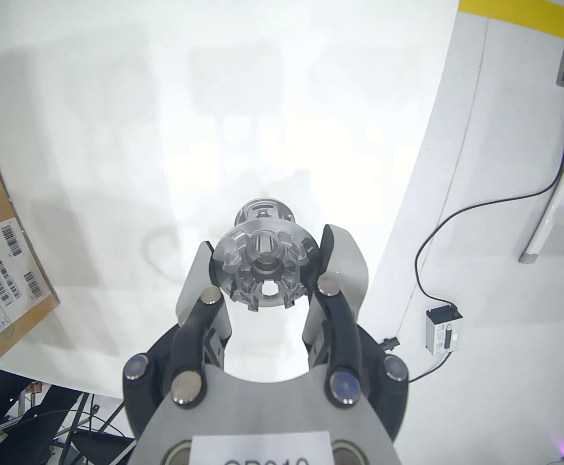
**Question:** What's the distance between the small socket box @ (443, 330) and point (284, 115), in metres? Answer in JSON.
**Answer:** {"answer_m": 1.215}

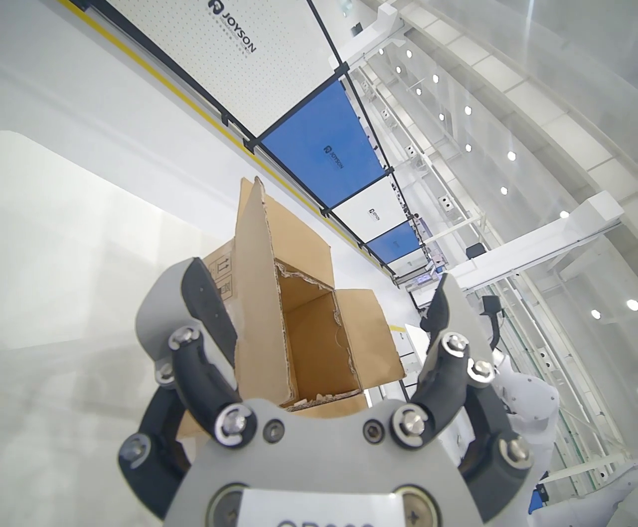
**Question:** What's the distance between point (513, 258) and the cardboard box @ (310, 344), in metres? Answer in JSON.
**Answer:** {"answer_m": 5.269}

